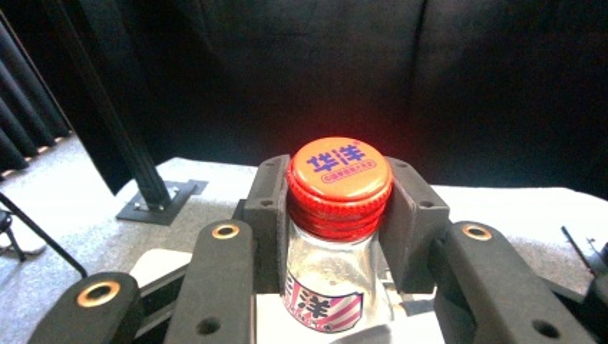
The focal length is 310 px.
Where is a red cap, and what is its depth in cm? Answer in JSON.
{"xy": [339, 169], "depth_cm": 9.2}
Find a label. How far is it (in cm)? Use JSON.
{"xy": [326, 313], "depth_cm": 9.5}
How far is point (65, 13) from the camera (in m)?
1.013
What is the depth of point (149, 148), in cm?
145.8
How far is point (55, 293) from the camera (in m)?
1.224
